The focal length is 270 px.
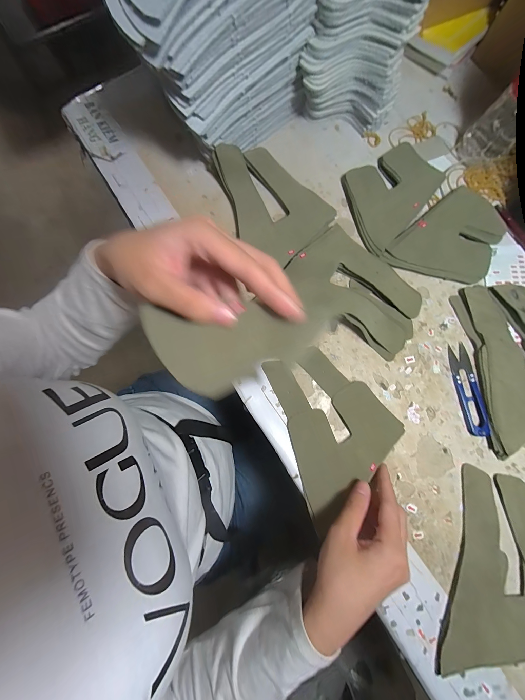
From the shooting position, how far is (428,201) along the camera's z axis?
355mm

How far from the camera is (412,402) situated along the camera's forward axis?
0.31 m

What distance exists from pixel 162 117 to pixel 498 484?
635mm

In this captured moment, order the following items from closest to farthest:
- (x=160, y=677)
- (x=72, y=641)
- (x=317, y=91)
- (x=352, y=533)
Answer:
(x=72, y=641)
(x=160, y=677)
(x=352, y=533)
(x=317, y=91)

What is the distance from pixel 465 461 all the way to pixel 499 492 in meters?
0.04

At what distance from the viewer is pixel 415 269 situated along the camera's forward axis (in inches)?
13.03

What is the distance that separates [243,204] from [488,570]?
19.21 inches

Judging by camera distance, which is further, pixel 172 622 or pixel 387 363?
pixel 387 363

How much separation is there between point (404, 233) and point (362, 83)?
0.19 meters

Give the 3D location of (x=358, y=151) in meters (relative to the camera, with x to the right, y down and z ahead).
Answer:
(0.134, -0.276, 0.374)

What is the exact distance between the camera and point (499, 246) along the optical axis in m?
0.34

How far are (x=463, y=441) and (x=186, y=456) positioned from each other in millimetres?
317

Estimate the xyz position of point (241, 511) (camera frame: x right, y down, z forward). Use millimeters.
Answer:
(-34, 262, 436)

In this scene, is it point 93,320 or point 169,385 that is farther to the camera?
point 169,385

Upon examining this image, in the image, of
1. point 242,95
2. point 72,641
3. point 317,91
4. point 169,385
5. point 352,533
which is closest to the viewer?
point 72,641

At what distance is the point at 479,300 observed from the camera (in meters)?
0.32

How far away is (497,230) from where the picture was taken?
1.081 ft

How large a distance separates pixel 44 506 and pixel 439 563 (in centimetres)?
35.2

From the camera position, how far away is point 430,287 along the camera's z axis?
0.34 m

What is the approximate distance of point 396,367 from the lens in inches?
12.47

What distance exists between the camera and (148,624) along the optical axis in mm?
160

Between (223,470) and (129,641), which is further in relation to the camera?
(223,470)

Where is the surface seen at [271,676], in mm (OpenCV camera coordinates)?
(7, 260, 215)
